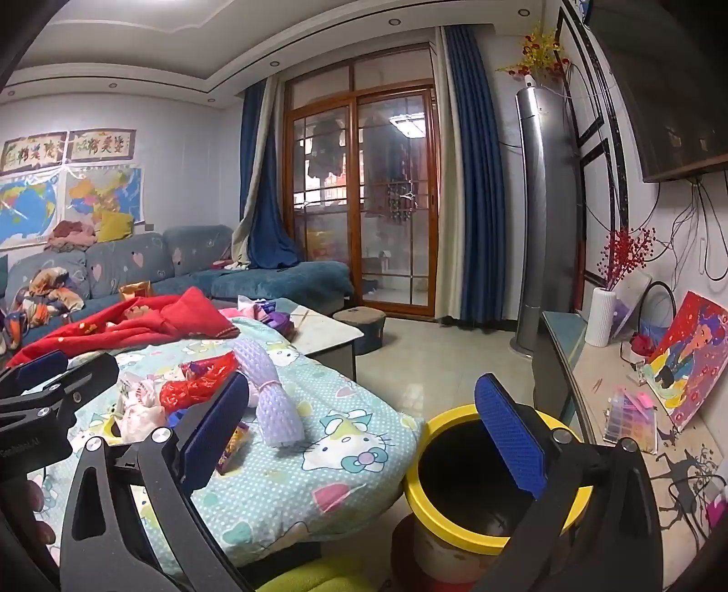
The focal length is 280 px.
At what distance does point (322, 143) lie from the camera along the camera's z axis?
257.5 cm

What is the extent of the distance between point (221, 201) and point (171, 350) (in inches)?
128.39

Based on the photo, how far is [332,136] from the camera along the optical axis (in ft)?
8.230

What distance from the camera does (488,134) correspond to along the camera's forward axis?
5.348 ft

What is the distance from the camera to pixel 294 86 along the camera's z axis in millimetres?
2536

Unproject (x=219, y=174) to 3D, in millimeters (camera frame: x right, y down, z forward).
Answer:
(-1863, -1643, 3064)

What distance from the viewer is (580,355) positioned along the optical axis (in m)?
0.672

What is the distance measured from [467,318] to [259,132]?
2653mm

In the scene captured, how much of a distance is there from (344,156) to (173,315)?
2.439 m

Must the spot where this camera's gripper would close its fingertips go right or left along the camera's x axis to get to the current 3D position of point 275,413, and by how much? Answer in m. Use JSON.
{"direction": "left", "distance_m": 0.093}

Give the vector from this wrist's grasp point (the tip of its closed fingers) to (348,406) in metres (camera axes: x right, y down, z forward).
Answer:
(-0.019, 0.108, 0.230)

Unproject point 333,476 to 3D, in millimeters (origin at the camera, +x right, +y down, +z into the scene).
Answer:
(-27, 173, 232)

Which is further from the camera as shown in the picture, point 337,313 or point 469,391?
point 337,313

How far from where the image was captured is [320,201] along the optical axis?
2.746m

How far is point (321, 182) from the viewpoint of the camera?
2698 millimetres

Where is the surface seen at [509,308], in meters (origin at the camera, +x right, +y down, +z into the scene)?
(1.151, 0.068, 1.964)

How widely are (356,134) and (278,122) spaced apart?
0.953 m

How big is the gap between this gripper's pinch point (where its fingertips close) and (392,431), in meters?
0.217

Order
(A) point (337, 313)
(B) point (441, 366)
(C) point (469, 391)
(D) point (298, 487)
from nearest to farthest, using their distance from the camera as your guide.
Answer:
(D) point (298, 487), (C) point (469, 391), (B) point (441, 366), (A) point (337, 313)

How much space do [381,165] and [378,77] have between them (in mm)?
979

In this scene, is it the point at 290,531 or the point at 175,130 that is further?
the point at 175,130

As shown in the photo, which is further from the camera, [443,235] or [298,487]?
[443,235]

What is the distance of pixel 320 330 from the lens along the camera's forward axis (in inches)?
41.10

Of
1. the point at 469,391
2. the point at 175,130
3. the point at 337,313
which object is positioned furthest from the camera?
the point at 175,130

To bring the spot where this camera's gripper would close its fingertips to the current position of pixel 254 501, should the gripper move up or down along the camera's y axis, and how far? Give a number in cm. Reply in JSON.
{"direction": "down", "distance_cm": 14.9}

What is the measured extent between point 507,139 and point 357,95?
4.896ft

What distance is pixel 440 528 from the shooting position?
0.207 meters
